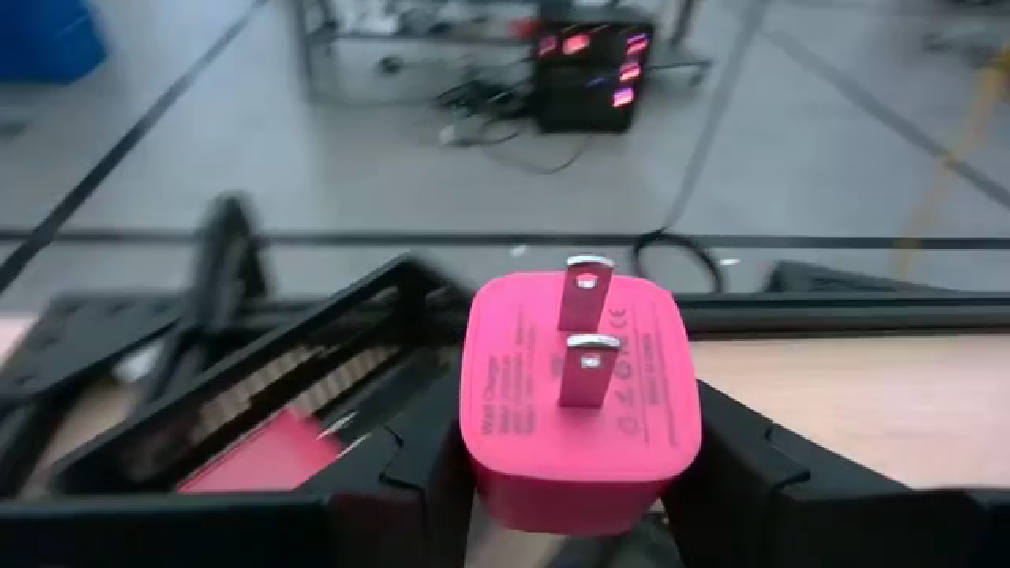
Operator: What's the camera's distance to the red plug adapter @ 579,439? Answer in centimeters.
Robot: Its depth is about 7.0 cm.
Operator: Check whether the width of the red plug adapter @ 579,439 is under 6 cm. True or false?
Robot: True.
